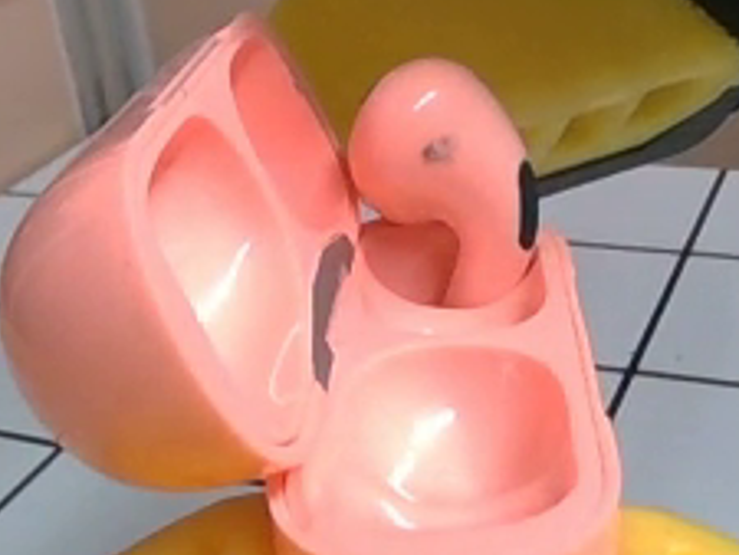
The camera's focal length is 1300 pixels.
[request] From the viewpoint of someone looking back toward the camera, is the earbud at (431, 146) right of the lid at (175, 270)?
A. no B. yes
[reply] A
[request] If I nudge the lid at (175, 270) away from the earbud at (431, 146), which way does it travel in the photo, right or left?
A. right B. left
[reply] B
